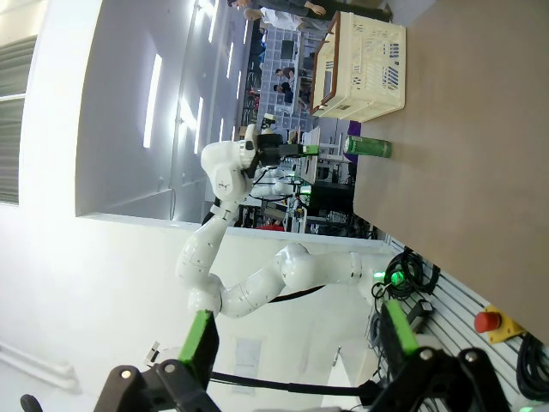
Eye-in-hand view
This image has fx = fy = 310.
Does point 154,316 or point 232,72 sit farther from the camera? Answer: point 232,72
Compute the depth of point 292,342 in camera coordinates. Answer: 6.8 feet
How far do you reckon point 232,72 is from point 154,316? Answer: 18.7 feet
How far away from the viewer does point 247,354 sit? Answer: 6.9 feet
